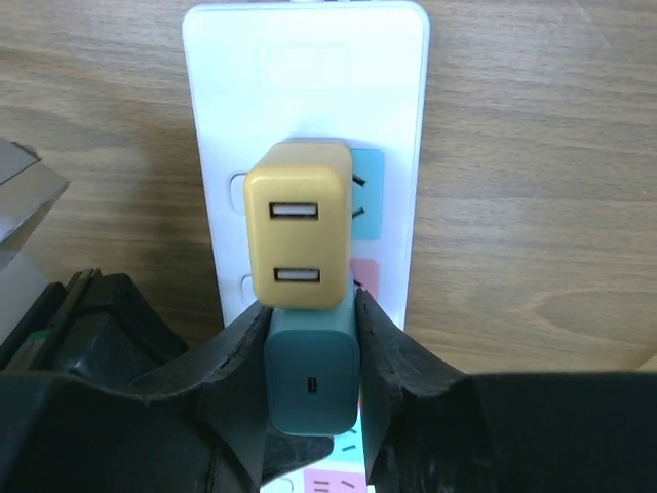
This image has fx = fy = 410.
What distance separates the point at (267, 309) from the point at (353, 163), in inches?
2.2 in
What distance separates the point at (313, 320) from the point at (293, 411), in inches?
1.2 in
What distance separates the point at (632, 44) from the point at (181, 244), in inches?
7.9 in
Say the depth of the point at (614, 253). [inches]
7.0 in
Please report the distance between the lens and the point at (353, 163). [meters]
0.137 m
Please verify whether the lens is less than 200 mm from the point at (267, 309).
yes
